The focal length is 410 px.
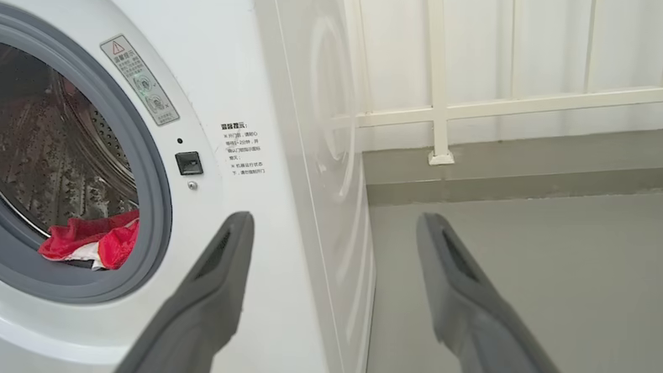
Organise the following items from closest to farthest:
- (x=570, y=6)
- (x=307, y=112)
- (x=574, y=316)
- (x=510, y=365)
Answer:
(x=510, y=365) → (x=307, y=112) → (x=574, y=316) → (x=570, y=6)

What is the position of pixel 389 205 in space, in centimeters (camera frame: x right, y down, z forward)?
(17.4, 5.9, 127.3)

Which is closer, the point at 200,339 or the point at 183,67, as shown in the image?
the point at 200,339

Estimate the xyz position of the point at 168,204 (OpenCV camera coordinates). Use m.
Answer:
(-0.165, 0.018, 0.411)

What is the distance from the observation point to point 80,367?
1.703ft

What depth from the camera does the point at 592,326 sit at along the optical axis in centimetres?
74.3

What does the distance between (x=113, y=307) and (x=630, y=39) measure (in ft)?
4.713

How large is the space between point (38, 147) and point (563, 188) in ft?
4.110

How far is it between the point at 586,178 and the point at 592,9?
0.455 metres

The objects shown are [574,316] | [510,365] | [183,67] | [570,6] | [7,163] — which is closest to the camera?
[510,365]

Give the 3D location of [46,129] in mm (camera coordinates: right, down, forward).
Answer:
(-526, -105, 739)

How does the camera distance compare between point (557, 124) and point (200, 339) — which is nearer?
point (200, 339)

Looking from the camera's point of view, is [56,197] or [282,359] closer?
[282,359]

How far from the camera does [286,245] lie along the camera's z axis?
382mm

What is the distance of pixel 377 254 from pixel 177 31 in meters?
0.817

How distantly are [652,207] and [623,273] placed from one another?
0.320 m

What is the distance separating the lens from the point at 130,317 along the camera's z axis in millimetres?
491

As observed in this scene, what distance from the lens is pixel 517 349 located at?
70 mm

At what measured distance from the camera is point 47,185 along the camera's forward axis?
69.4cm

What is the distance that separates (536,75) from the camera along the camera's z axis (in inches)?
50.92

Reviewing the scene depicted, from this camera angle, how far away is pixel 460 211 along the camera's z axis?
1.180 meters

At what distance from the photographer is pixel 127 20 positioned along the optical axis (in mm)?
325

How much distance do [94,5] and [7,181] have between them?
401 millimetres
